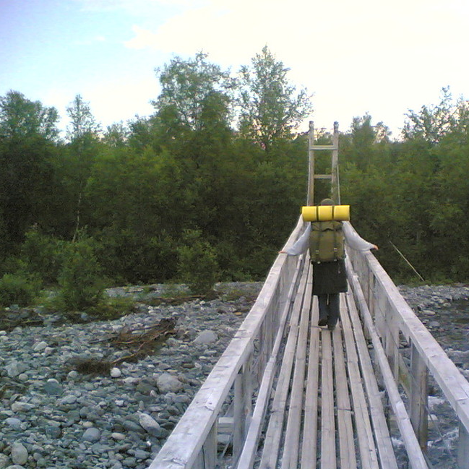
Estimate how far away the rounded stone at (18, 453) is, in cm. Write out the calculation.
Endpoints: (19, 442), (19, 465)
True size ≈ 22.1 cm
Size in the image = 465 − 442 = 23 px
Focal length ≈ 610 px
Depth = focal length × true size / size in the image = 610 × 22.1 / 23 = 586.1 cm
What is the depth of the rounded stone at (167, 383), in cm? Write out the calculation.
Endpoints: (156, 383), (181, 383)
True size ≈ 35.2 cm
Size in the image = 181 − 156 = 25 px
Depth = focal length × true size / size in the image = 610 × 35.2 / 25 = 858.9 cm
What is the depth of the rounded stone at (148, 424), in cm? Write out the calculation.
Endpoints: (137, 412), (160, 435)
True size ≈ 36.8 cm
Size in the image = √((160 − 137)² + (435 − 412)²) = 33 px
Depth = focal length × true size / size in the image = 610 × 36.8 / 33 = 680.2 cm
